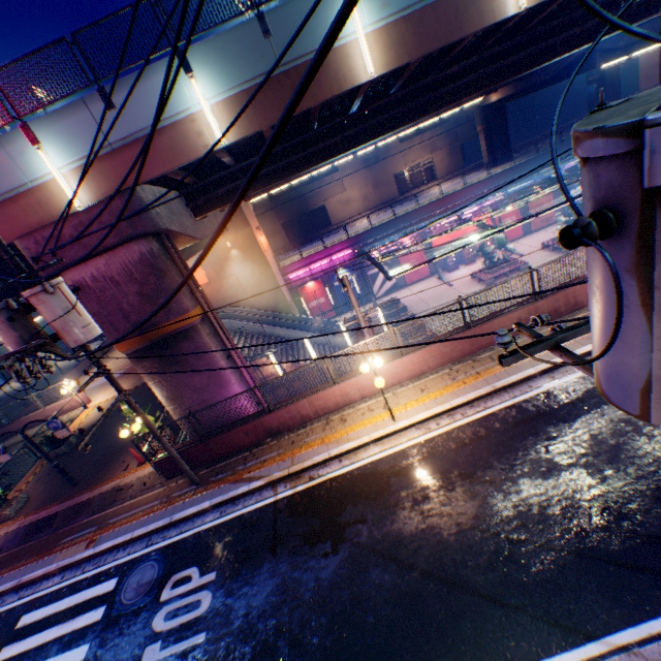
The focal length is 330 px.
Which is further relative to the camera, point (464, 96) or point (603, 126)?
point (464, 96)

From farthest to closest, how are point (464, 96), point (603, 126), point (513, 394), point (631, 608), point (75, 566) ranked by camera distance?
point (464, 96)
point (75, 566)
point (513, 394)
point (631, 608)
point (603, 126)

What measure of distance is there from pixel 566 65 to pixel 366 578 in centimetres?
3725

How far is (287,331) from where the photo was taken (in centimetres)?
2620

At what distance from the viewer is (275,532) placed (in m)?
8.99

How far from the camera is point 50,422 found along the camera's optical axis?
13.0m

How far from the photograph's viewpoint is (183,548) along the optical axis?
969cm

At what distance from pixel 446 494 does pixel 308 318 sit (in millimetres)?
23203

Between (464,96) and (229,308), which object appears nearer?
(464,96)

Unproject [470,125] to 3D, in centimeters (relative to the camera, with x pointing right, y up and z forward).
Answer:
(2068, 3030, 4884)

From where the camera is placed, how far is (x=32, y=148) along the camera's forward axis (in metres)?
9.83

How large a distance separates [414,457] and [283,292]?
2228cm

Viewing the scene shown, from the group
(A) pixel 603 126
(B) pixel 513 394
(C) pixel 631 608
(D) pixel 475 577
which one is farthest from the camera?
(B) pixel 513 394

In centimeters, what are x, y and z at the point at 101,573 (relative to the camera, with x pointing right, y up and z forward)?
(-697, -741, 1006)

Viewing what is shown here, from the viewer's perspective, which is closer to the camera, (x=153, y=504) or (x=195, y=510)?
(x=195, y=510)

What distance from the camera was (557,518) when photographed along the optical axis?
6.75m

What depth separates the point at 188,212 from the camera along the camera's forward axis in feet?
44.9

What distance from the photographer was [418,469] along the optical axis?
8961 mm

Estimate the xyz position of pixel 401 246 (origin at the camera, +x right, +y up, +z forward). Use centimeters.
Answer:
(714, 850, 3338)

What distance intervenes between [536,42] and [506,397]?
1442 cm

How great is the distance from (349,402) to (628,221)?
1101cm

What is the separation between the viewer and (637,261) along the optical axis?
4.99ft

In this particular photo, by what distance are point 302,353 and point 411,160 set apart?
40.2 meters
